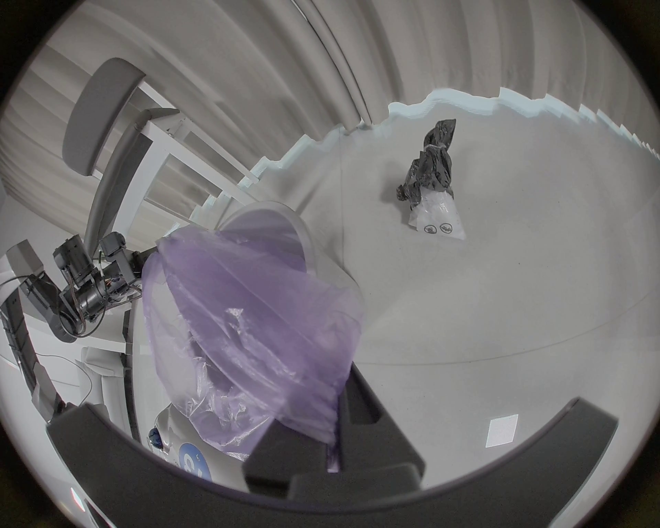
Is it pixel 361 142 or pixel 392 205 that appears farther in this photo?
pixel 361 142

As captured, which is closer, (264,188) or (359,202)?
(359,202)

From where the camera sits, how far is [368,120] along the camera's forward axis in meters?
0.445

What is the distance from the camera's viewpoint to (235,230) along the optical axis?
0.770 feet

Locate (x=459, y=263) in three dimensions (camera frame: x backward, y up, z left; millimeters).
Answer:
(-284, 2, -243)

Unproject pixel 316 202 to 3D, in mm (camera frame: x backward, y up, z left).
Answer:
(-494, 179, 35)

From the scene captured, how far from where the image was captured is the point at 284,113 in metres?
0.516

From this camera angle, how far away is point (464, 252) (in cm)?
28.5

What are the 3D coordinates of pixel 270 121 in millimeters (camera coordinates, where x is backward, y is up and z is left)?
(-514, 514, 209)

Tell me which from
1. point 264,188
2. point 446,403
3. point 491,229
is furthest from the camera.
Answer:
point 264,188

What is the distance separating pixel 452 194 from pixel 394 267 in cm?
17.6

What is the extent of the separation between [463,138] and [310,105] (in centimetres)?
46.8

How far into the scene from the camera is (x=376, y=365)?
298mm

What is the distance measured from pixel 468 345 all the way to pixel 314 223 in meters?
0.439

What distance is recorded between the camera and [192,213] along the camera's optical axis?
39.03 inches

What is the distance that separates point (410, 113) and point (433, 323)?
25.08 inches

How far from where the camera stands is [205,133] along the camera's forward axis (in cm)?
44.8

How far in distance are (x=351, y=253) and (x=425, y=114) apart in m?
0.532

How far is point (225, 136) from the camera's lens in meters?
0.568

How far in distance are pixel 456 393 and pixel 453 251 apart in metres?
0.255

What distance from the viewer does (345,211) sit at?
0.436 metres

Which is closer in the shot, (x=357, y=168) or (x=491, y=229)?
(x=491, y=229)

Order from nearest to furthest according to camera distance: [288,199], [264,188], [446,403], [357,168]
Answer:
[446,403], [357,168], [288,199], [264,188]
